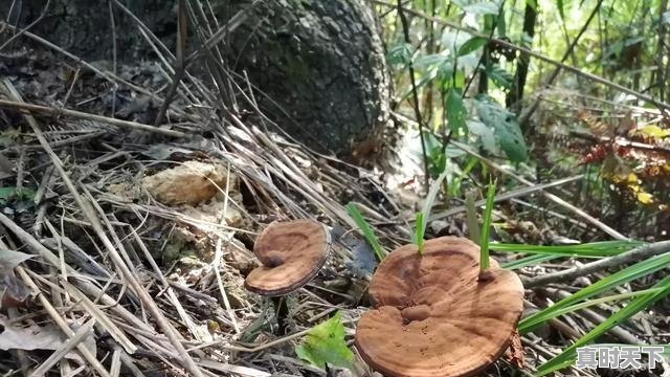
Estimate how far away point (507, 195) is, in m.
0.816
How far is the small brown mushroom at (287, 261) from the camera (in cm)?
53.8
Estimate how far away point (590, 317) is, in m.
0.678
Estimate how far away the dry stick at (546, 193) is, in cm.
86.5
